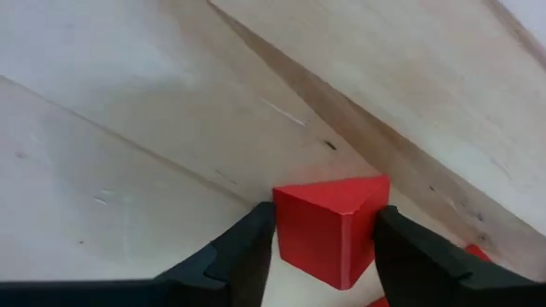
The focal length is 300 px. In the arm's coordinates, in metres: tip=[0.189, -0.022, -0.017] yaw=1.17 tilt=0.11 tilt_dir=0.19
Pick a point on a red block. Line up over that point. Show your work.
Red block: at (332, 229)
Where the gripper would land: (327, 220)
Error right in the picture ≈ -0.002 m
Error up in the picture ≈ 0.010 m, ignoring height (the point only appears below the landing spot because of the viewpoint)
Picture right, in the arm's axes = (cos(yaw), sin(yaw)) = (cos(1.17), sin(1.17)) = (0.390, 0.921)
Picture up, in the arm's axes = (-sin(yaw), cos(yaw)) = (-0.921, 0.390)
Move = error right × picture right + error up × picture up = -0.002 × (0.390, 0.921) + 0.010 × (-0.921, 0.390) = (-0.010, 0.002) m
Goal = tip + move = (0.189, -0.022) + (-0.010, 0.002) = (0.179, -0.020) m
Distance to move = √((-0.010)² + 0.002²) = 0.010 m
Already lined up (within 0.02 m)? 0.010 < 0.02, so yes
